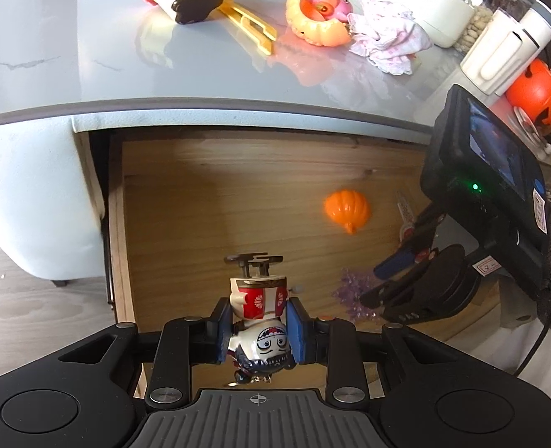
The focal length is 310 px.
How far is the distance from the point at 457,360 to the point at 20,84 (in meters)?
0.22

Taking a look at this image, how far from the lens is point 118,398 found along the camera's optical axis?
53mm

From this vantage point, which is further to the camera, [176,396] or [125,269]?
[125,269]

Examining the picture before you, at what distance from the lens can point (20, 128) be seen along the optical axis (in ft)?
0.35

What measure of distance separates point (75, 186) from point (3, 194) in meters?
0.06

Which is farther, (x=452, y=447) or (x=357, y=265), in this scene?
(x=357, y=265)

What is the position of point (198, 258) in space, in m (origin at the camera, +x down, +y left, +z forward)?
(0.031, 0.071, 0.277)

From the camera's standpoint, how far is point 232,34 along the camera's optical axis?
0.603 ft

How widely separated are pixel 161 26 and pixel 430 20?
1.372 feet

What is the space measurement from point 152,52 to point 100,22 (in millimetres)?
60

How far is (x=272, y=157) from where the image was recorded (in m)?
0.32

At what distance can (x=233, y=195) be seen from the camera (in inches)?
12.55

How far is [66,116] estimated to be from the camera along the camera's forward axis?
117 mm

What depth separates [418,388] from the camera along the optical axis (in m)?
0.06

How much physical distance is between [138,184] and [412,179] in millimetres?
373

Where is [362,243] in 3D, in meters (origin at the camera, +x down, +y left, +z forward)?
(0.023, -0.102, 0.353)

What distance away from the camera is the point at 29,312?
0.36m

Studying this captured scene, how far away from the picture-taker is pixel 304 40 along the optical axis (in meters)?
0.21

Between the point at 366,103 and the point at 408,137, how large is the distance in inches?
2.03

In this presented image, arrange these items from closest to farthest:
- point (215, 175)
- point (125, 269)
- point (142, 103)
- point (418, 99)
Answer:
1. point (142, 103)
2. point (125, 269)
3. point (418, 99)
4. point (215, 175)

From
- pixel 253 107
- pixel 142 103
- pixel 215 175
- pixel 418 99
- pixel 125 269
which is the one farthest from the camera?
pixel 215 175

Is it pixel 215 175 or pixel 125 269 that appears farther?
pixel 215 175

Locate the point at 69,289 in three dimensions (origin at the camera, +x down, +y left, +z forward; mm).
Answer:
(104, 325, 403)
